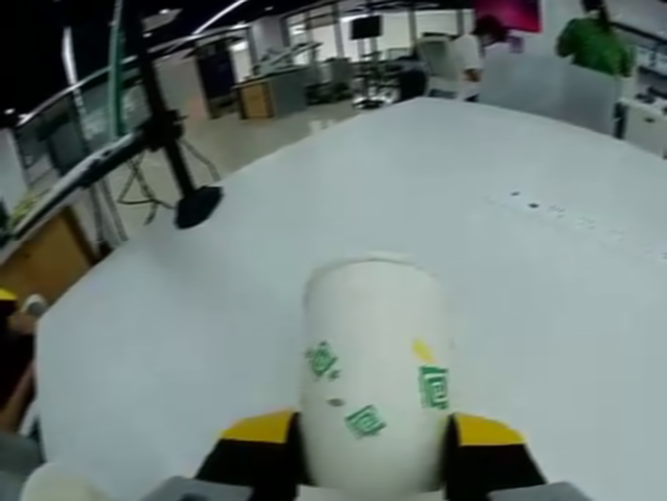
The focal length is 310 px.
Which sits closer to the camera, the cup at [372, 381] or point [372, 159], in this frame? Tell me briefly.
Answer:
The cup at [372, 381] sits closer.
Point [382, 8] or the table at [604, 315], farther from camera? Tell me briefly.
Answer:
That would be point [382, 8].
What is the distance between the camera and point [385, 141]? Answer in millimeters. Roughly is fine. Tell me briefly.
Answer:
The camera is 590 mm from point [385, 141].
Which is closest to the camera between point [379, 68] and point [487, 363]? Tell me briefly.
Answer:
Point [487, 363] is in front.
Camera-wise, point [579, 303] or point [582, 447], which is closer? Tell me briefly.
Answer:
Point [582, 447] is in front.
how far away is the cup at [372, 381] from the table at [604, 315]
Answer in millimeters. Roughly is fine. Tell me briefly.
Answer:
approx 242 mm
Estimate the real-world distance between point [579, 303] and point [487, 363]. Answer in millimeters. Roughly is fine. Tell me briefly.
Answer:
About 114 mm, straight-line.
